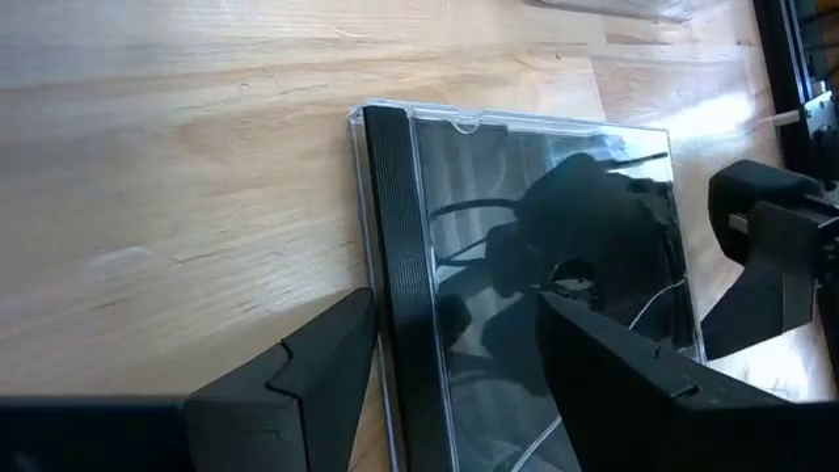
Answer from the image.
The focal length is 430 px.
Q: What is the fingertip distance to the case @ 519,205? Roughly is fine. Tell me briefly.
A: approx 46 millimeters
